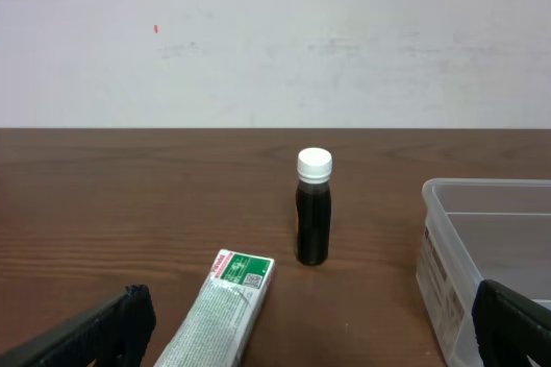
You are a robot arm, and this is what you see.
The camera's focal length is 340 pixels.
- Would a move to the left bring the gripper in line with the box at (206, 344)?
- Yes.
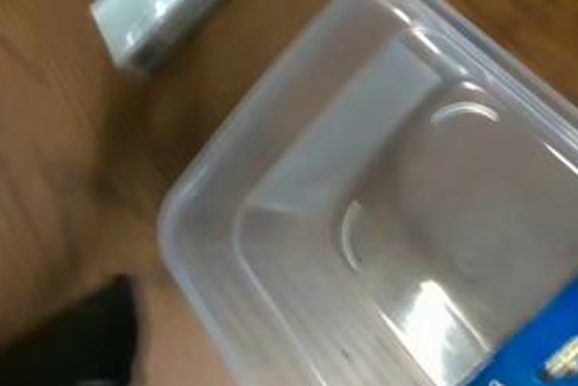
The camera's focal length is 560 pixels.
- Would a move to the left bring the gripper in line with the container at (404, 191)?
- No.
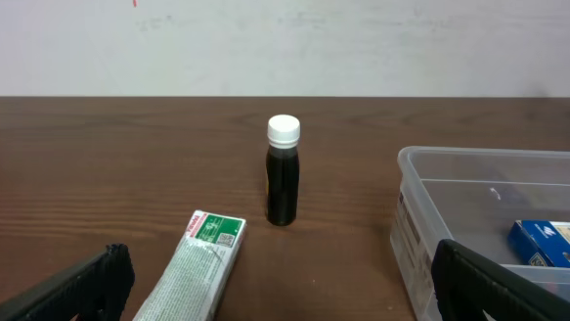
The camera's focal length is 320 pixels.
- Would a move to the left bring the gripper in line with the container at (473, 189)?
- No.
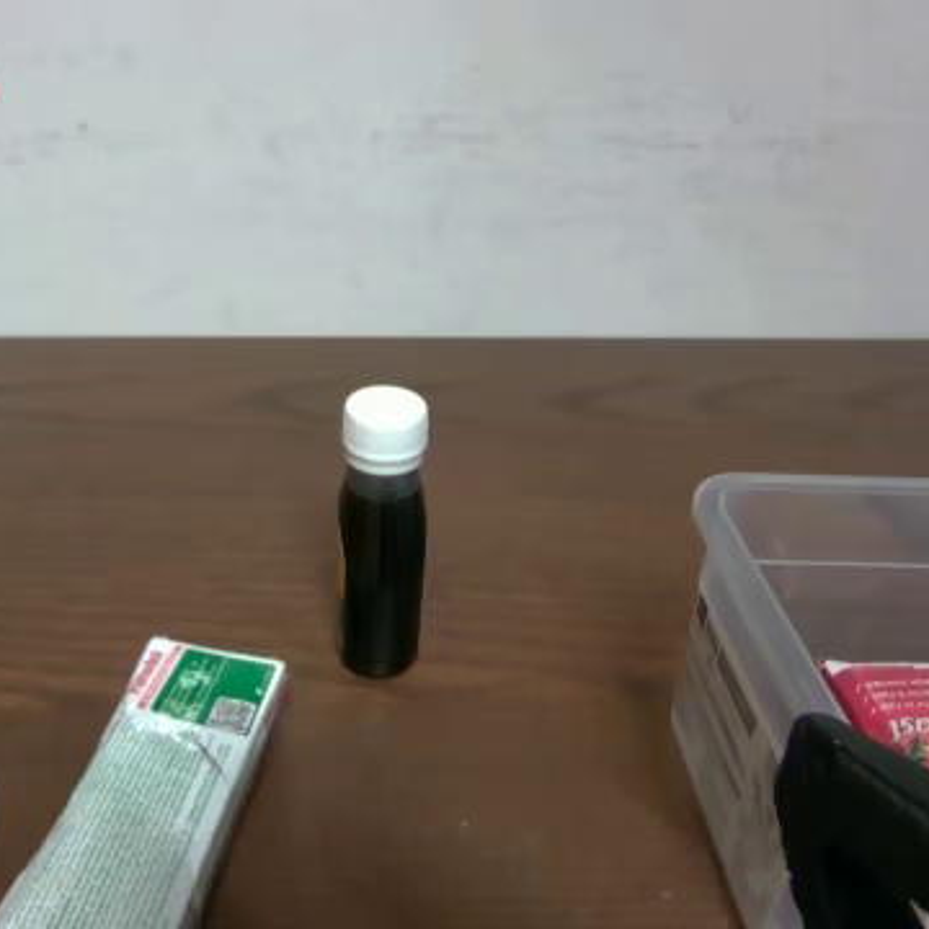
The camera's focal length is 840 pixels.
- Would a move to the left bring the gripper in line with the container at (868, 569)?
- No.
